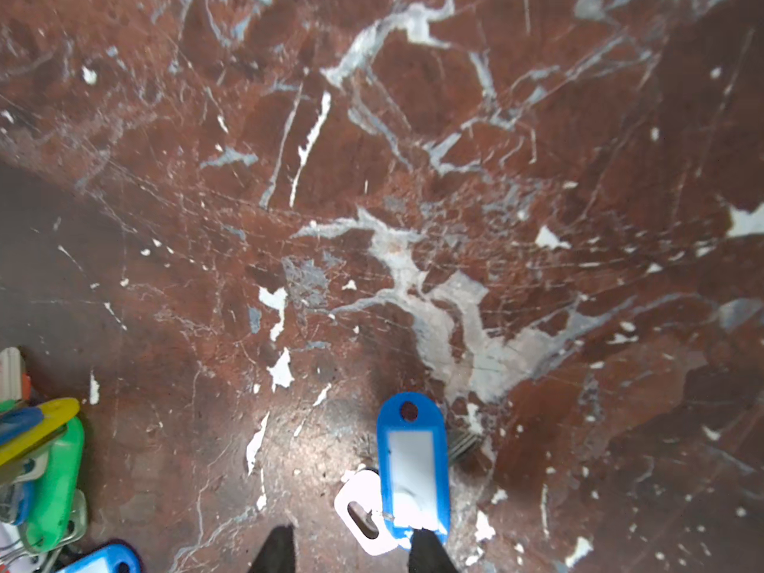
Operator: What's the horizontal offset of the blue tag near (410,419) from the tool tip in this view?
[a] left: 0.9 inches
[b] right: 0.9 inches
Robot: [b]
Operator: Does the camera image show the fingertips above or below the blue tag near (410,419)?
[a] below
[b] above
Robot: [a]
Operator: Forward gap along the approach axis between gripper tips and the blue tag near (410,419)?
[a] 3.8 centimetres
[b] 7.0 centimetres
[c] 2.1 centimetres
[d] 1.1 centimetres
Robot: [a]
